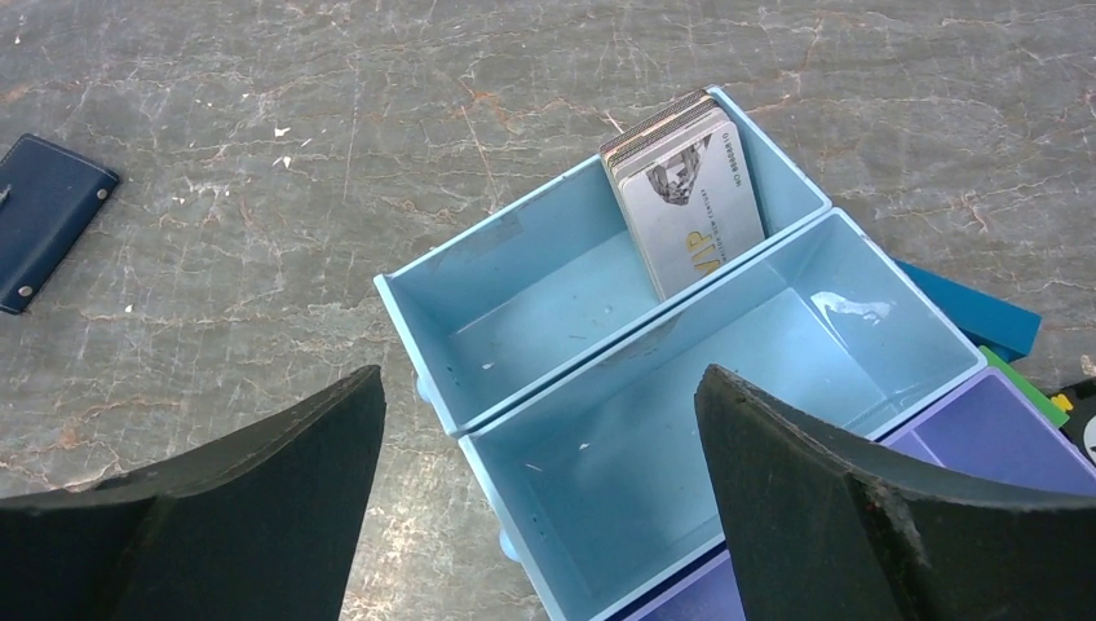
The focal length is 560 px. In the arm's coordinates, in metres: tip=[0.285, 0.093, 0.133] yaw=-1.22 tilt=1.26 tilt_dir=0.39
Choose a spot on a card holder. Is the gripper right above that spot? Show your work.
Card holder: pixel (58, 186)
Spot straight below the gripper: (578, 441)
Error right in the picture ≈ -0.324 m
Error up in the picture ≈ 0.163 m
Picture right, in the arm's axes = (cos(yaw), sin(yaw)) = (cos(-1.22), sin(-1.22)) = (0.344, -0.939)
Picture up, in the arm's axes = (-sin(yaw), cos(yaw)) = (0.939, 0.344)
Move = error right · picture right + error up · picture up = -0.324 · (0.344, -0.939) + 0.163 · (0.939, 0.344) = (0.042, 0.360) m
Target = tip + move = (0.285, 0.093) + (0.042, 0.360) = (0.327, 0.453) m
Distance to move = √(0.042² + 0.360²) = 0.362 m
Lined up (within 0.02 m)? 0.362 ≥ 0.02, so no
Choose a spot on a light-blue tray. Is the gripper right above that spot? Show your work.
Light-blue tray: pixel (816, 320)
Spot straight below the gripper: (578, 441)
Error right in the picture ≈ 0.114 m
Error up in the picture ≈ 0.053 m
Picture right, in the arm's axes = (cos(yaw), sin(yaw)) = (cos(-1.22), sin(-1.22)) = (0.344, -0.939)
Picture up, in the arm's axes = (-sin(yaw), cos(yaw)) = (0.939, 0.344)
Move = error right · picture right + error up · picture up = 0.114 · (0.344, -0.939) + 0.053 · (0.939, 0.344) = (0.089, -0.089) m
Target = tip + move = (0.285, 0.093) + (0.089, -0.089) = (0.374, 0.004) m
Distance to move = √(0.089² + (-0.089)²) = 0.126 m
Lined up (within 0.02 m)? 0.126 ≥ 0.02, so no
